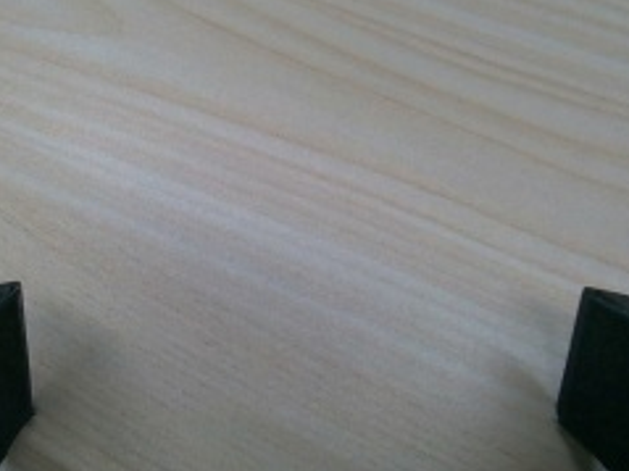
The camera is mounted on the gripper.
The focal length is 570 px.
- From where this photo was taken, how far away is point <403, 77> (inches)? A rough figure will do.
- Somewhere near 6 inches.
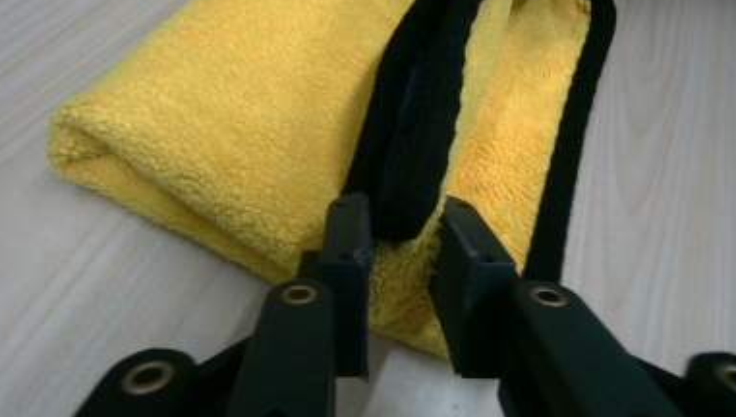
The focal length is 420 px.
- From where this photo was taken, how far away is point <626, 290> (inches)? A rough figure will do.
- Somewhere near 6 inches.
